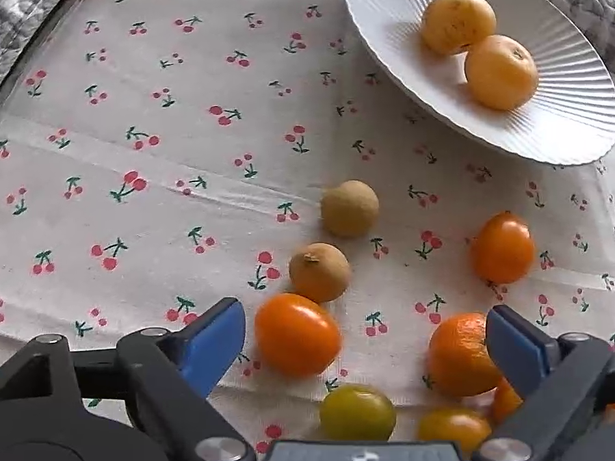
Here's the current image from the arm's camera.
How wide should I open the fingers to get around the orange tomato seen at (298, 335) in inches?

Something like 1.4 inches.

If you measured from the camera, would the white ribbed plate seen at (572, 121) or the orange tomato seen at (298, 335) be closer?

the orange tomato

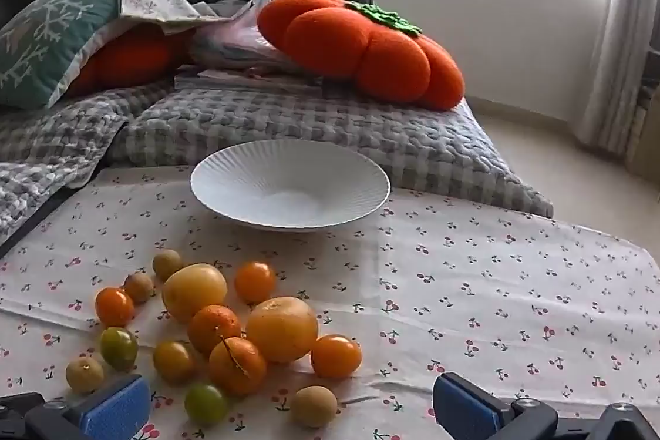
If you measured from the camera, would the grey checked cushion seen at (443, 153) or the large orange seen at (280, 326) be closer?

the large orange

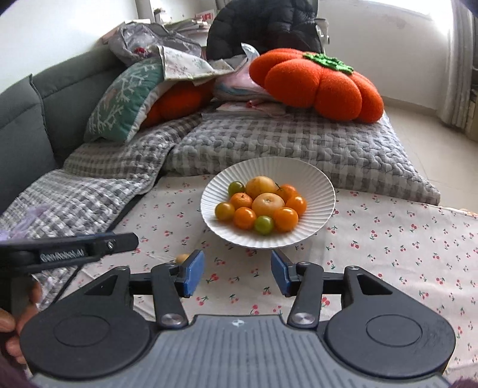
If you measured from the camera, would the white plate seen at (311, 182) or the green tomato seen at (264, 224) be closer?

the green tomato

